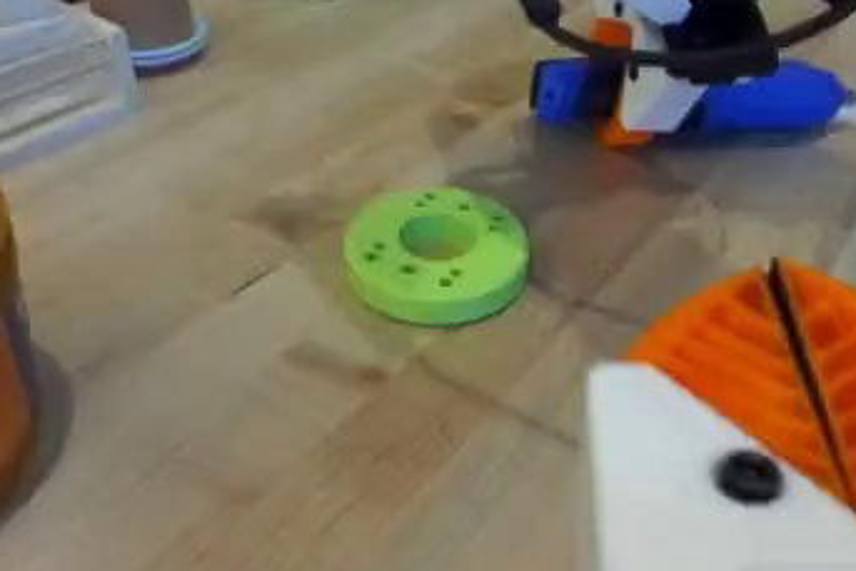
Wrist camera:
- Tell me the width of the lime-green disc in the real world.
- 3.3 inches.
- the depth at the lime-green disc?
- 17.9 inches.
